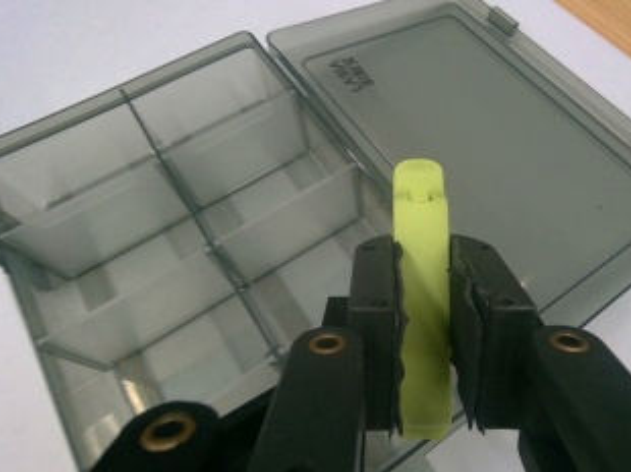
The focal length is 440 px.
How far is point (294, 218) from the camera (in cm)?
17.7
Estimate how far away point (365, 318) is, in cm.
7.2
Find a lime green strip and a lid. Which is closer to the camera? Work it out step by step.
Lime green strip: pixel (420, 232), depth ≈ 9.1 cm
Lid: pixel (432, 84), depth ≈ 24.2 cm
Compare the depths: 9.1 < 24.2
Closer: lime green strip
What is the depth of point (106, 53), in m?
0.262
